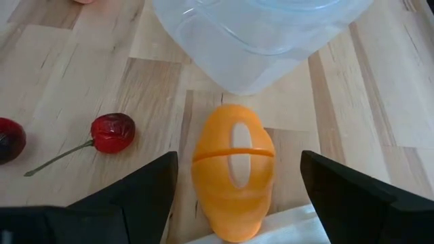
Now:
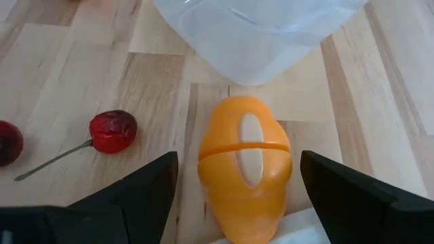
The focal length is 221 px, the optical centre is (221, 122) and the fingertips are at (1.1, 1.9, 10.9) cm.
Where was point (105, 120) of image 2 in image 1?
[106, 123]
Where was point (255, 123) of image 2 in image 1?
[245, 131]
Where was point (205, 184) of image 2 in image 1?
[197, 185]
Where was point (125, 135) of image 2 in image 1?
[125, 137]
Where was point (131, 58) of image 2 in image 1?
[130, 63]
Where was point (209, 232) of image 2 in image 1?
[199, 228]
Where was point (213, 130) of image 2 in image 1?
[207, 135]
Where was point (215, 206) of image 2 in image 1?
[206, 205]
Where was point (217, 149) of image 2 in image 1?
[210, 153]
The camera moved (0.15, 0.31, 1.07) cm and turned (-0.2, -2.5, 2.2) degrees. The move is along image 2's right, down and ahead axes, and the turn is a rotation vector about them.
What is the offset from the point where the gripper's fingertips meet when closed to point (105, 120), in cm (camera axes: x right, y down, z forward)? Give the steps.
Match in image 1: (106, 123)
Lens distortion: small
Without the rotation = (106, 123) rotated by (0.2, 2.5, -2.2) degrees = (118, 126)
Disparity in x = 118 - 105 = 13 px
Pixels from centre = 118 - 221 = -103 px
Depth = (focal length · move right - pixels from centre · move ahead) / disparity = (221 · 0.15 - (-103) · 1.07) / 13 = (33.15 - (-110.21)) / 13 = 143.36 / 13 = 11.0 cm
Right of the camera = (x - centre x) · depth / focal length = (105 - 221) · 11.0 / 221 = -5.8 cm
Down from the camera = (y - centre y) · depth / focal length = (120 - 122) · 11.0 / 221 = -0.1 cm
From the fingertips = (right, down, depth) - fingertips = (-5.8, -0.1, 11.0) - (1.1, 1.9, 10.9) = (-6.9, -2.0, 0.1) cm
Between the fingers? no
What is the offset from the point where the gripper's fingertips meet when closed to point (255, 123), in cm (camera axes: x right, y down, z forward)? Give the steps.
Match in image 1: (245, 131)
Lens distortion: small
Without the rotation = (245, 131) rotated by (0.2, 2.5, -2.2) degrees = (255, 129)
Disparity in y = 129 - 123 = 6 px, too small to triangulate
Estimated depth ≈ 9.4 cm
Right of the camera = (x - centre x) · depth / focal length = (255 - 221) · 9.4 / 221 = 1.4 cm
Down from the camera = (y - centre y) · depth / focal length = (123 - 122) · 9.4 / 221 = 0.0 cm
From the fingertips = (right, down, depth) - fingertips = (1.4, 0.0, 9.4) - (1.1, 1.9, 10.9) = (0.3, -1.9, -1.5) cm
Between the fingers? no
